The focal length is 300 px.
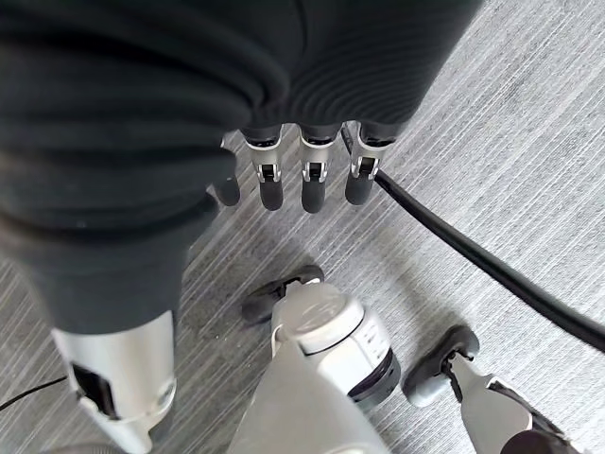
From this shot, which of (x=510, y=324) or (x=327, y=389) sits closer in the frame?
(x=327, y=389)

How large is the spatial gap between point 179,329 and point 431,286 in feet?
1.528

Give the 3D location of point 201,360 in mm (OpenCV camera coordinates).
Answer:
(-162, 223, 562)

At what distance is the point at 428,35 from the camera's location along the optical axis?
64 mm

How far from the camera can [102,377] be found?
0.064 meters

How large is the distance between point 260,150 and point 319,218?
37.0 cm

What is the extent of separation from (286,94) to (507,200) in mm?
563

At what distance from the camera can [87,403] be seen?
6.8 cm

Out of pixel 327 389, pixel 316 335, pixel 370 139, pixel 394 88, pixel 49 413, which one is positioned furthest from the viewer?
pixel 49 413

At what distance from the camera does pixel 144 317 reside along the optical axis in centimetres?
6.4

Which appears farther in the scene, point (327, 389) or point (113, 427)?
point (327, 389)

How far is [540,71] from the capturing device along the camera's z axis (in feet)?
1.529

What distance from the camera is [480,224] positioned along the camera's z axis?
50.6 cm

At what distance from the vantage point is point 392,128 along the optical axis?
10.5cm

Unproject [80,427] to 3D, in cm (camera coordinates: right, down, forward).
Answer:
(-42.0, 37.5, 60.3)

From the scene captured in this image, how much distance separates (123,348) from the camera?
0.063m

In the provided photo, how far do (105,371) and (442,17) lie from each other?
4.01 inches

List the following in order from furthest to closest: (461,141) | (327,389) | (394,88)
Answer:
1. (461,141)
2. (327,389)
3. (394,88)

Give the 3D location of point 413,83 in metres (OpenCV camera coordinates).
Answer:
(0.034, -0.042, 0.079)

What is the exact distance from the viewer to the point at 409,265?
20.48 inches

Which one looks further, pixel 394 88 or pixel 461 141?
pixel 461 141

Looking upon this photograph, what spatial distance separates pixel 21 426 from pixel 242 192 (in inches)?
26.99

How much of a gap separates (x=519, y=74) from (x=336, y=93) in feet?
1.896
